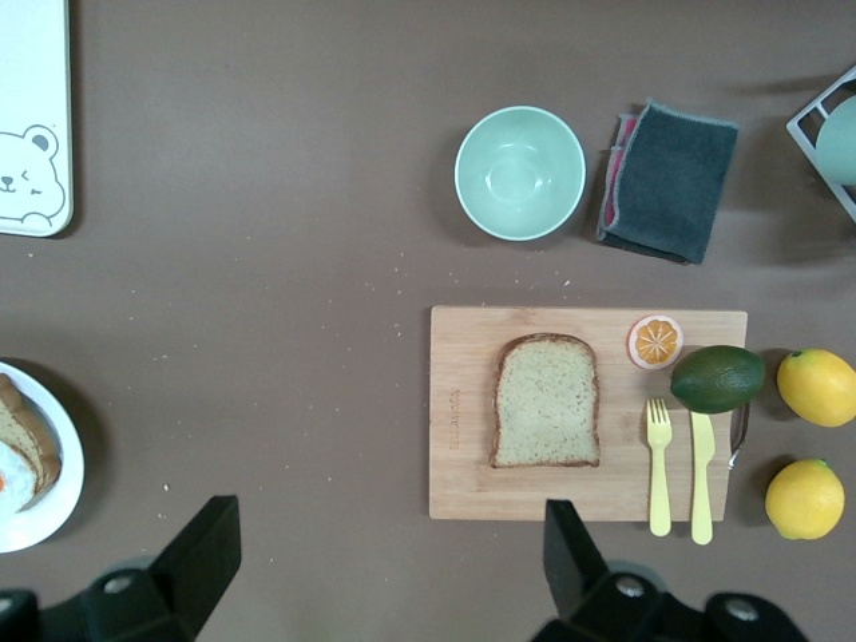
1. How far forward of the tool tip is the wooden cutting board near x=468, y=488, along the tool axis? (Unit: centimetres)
39 centimetres
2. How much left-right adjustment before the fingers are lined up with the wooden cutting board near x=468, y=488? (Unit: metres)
0.06 metres to the right
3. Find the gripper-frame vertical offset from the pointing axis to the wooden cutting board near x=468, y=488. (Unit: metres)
0.17 metres down
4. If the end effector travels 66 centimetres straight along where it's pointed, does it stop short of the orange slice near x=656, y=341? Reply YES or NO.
NO
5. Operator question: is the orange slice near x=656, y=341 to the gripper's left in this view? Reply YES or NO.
NO
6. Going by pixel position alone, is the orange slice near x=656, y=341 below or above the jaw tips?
above
